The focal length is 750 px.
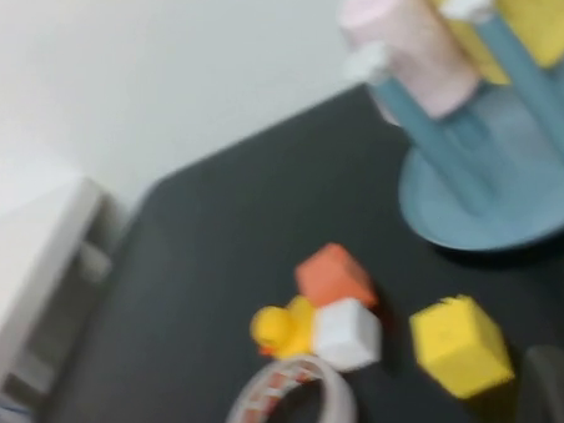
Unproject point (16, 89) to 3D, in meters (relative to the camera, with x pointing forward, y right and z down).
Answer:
(0.900, -0.318, -0.147)

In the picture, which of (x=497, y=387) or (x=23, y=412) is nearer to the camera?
(x=497, y=387)

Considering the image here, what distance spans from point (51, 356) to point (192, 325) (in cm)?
35.6

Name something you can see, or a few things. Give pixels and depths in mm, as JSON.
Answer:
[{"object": "orange block", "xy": [335, 275], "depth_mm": 508}, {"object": "white block", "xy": [347, 335], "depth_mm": 468}, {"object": "yellow duck", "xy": [276, 326], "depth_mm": 527}]

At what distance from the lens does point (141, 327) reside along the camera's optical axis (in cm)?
71.1

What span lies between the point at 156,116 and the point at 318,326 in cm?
45.8

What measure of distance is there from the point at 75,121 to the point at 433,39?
586 millimetres

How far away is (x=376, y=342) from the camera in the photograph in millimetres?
483

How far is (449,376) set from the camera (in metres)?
0.403

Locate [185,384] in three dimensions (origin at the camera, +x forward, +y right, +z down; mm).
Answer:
(603, -77, 138)

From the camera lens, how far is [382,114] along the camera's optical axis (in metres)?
0.669

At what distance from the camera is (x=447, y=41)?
1.492 feet

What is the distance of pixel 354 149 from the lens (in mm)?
660

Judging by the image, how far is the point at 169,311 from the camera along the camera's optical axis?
0.696 m

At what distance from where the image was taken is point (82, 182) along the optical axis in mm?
1007

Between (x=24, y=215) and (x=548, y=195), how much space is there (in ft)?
2.613

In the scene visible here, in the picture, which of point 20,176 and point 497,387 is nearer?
point 497,387

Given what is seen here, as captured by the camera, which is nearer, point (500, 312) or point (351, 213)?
point (500, 312)
